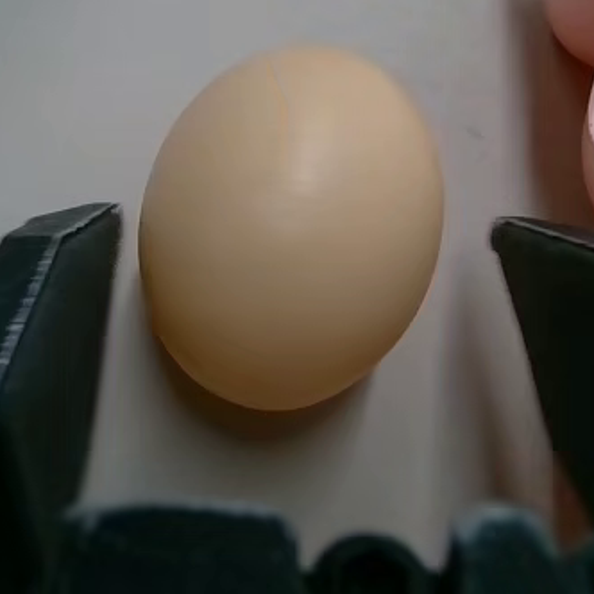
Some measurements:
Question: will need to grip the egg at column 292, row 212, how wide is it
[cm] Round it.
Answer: 4

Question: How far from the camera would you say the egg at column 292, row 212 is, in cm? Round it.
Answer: 8

